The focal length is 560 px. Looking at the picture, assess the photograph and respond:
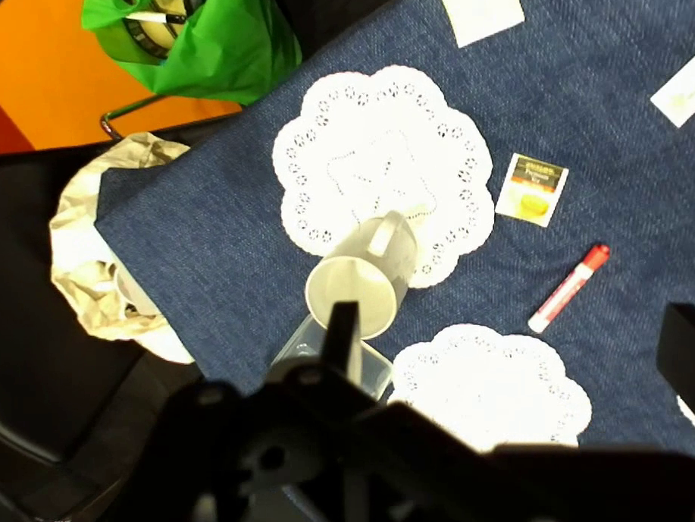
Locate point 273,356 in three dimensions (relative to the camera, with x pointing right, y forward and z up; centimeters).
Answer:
(-9.4, 73.0, -12.4)

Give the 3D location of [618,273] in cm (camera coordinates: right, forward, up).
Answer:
(28.5, 56.0, -1.3)

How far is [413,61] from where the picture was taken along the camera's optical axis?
21.23 inches

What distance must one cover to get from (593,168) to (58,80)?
142.4cm

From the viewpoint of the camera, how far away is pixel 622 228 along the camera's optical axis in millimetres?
542

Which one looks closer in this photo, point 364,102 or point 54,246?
point 364,102

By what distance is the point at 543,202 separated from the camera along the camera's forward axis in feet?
1.820

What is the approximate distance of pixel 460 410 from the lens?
68.1cm

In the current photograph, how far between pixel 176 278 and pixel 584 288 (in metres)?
0.491

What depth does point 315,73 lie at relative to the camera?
574 millimetres

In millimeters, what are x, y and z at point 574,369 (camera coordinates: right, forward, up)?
(260, 615, -124)

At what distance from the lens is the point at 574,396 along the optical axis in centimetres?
62.7

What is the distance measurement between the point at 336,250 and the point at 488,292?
187mm

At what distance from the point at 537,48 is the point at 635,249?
8.89 inches

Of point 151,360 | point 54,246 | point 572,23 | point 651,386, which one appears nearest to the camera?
point 572,23

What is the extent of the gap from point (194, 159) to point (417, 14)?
29.4cm

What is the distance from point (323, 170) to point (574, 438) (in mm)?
435

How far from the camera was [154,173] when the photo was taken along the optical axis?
0.696 meters

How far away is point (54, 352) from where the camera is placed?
91.2 centimetres

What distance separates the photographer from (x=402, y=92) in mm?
552

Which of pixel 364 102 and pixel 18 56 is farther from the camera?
pixel 18 56

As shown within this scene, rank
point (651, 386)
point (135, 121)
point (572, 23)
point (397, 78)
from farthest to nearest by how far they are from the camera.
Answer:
point (135, 121) → point (651, 386) → point (397, 78) → point (572, 23)

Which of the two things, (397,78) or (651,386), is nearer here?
(397,78)
